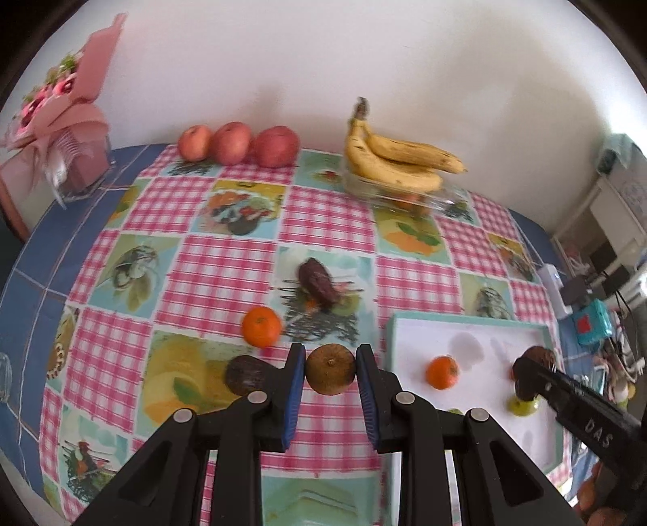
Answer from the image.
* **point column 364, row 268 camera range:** 11.7 in
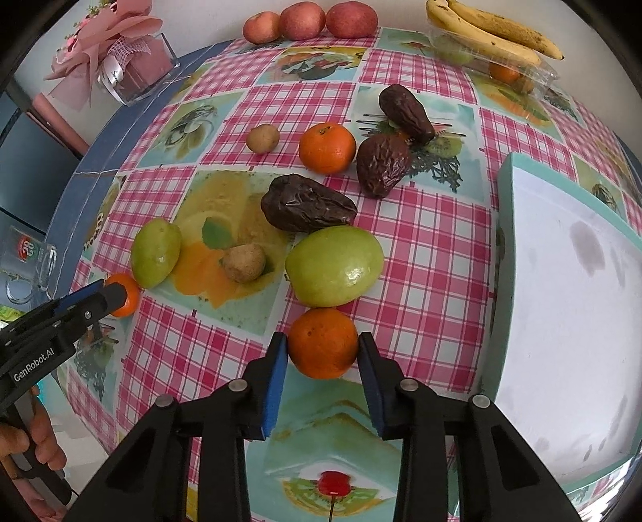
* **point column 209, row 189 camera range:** 7.1 in
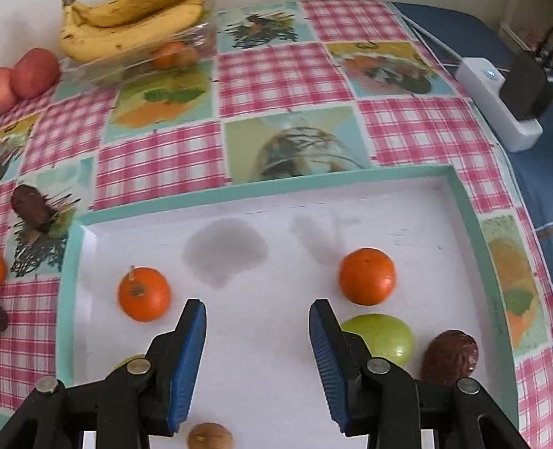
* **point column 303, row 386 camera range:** 6.8 in
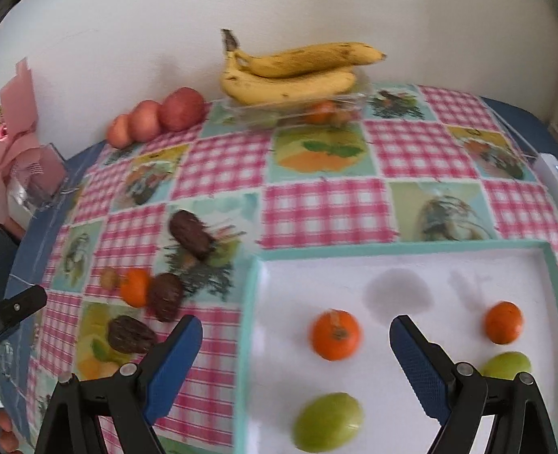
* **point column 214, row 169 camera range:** 11.6 in
